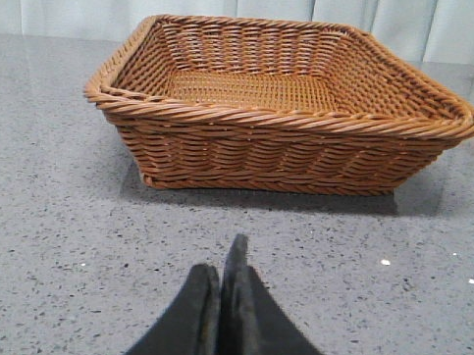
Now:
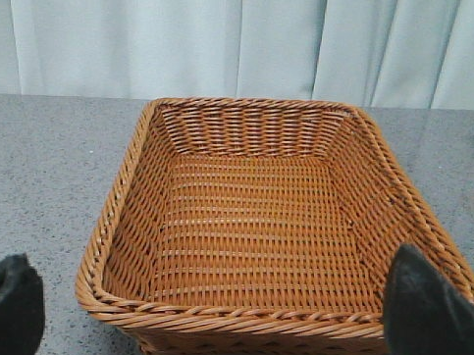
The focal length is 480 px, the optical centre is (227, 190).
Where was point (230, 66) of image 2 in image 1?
[228, 11]
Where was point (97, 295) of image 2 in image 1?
[104, 90]
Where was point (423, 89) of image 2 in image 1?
[415, 42]
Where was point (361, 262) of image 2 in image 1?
hidden
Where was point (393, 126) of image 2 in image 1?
hidden
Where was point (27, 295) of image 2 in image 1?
on the gripper
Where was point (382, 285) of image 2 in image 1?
hidden
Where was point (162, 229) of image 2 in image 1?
hidden
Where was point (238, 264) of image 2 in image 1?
hidden
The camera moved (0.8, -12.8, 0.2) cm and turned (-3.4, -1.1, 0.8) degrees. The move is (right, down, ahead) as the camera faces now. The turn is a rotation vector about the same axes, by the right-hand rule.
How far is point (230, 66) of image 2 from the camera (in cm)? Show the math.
Same point in image 1: (228, 11)
Lens distortion: small
Corrected for the turn = (228, 11) rotated by (3.4, 1.1, -0.8) degrees = (235, -22)
Shift in y = -22 − 66 = -88 px
Pixels from centre = -22 − 190 = -212 px
Depth = (focal length × move down − pixels from centre × move ahead) / shift = (480 × (-12.8) − (-212) × 0.2) / (-88) = (-6144 − (-42.4)) / (-88) = -6101.6 / (-88) = 69.3 cm
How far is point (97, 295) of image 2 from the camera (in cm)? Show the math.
Same point in image 1: (104, 90)
Lens distortion: small
Corrected for the turn = (104, 90) rotated by (3.4, 1.1, -0.8) degrees = (111, 62)
Shift in y = 62 − 295 = -233 px
Pixels from centre = 62 − 190 = -128 px
Depth = (focal length × move down − pixels from centre × move ahead) / shift = (480 × (-12.8) − (-128) × 0.2) / (-233) = (-6144 − (-25.6)) / (-233) = -6118.4 / (-233) = 26.3 cm
